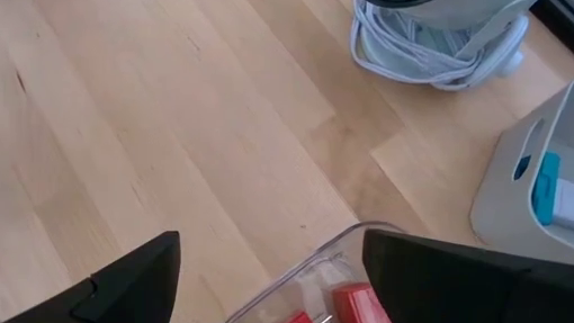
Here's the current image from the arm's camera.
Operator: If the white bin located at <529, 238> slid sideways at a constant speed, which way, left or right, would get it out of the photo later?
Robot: left
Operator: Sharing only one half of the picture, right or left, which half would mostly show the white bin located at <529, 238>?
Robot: right
